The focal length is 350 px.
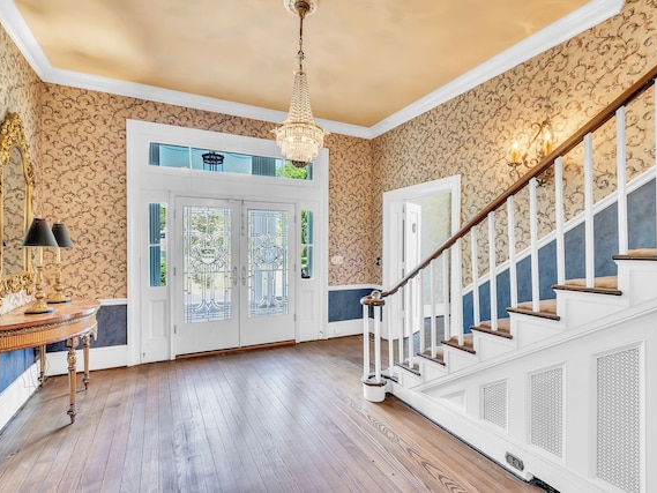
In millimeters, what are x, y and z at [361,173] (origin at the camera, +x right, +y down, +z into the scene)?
(514, -1118, 5343)

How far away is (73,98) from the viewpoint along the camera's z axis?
12.2 feet

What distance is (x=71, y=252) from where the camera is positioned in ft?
12.2

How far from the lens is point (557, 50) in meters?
2.92

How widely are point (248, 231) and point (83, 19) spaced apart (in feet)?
8.44

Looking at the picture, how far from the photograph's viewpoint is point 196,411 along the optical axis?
9.41 ft

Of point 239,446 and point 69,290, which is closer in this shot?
point 239,446

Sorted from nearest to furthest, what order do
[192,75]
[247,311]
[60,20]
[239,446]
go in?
[239,446], [60,20], [192,75], [247,311]

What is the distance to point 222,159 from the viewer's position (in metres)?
4.42

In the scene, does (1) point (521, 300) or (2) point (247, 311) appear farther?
(2) point (247, 311)

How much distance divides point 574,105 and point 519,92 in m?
0.56

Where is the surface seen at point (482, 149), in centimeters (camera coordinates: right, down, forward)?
(158, -100, 358)

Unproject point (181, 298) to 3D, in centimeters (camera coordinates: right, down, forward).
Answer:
(-177, 63, 418)

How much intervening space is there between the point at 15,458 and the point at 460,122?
4.70 m

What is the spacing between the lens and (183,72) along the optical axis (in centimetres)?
360

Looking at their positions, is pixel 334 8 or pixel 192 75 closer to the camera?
pixel 334 8

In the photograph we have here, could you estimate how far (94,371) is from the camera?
12.4 feet

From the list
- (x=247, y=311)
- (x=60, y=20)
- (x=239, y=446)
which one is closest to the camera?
(x=239, y=446)

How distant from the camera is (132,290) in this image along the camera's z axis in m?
3.94

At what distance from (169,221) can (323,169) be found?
2.18 meters

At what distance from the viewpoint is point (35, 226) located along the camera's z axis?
102 inches

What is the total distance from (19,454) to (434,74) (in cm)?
469

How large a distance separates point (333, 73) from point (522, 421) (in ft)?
11.3
